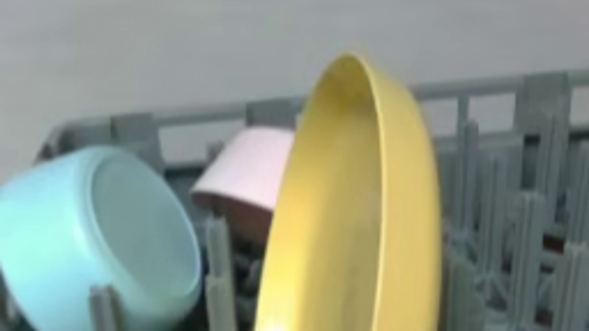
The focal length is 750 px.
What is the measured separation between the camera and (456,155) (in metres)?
0.527

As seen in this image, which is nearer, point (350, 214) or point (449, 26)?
point (350, 214)

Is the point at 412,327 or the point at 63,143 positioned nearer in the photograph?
the point at 412,327

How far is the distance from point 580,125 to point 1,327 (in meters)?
0.406

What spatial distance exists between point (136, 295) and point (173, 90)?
0.284 metres

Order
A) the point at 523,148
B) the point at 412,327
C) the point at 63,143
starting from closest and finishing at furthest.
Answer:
the point at 412,327 < the point at 63,143 < the point at 523,148

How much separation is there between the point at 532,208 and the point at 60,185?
0.765 ft

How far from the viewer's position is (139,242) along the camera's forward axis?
36.2cm

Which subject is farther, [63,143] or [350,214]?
[63,143]

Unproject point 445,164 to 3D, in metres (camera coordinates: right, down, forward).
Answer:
(0.102, 0.000, 0.534)

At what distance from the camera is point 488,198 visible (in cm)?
49.6

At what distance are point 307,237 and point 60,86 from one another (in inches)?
12.81

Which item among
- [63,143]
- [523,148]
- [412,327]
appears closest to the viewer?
[412,327]

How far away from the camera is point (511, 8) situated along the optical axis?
0.595 meters

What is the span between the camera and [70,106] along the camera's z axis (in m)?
0.594

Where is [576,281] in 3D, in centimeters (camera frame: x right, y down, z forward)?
(12.2, 5.1, 33.7)

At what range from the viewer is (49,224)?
335 mm

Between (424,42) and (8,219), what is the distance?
0.368 m

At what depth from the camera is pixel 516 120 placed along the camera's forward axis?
1.776 ft

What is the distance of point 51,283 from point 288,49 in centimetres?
31.7

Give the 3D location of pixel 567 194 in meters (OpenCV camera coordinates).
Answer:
(0.187, 0.021, 0.542)

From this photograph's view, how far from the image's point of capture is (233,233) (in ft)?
1.346

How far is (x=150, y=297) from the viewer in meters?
0.346
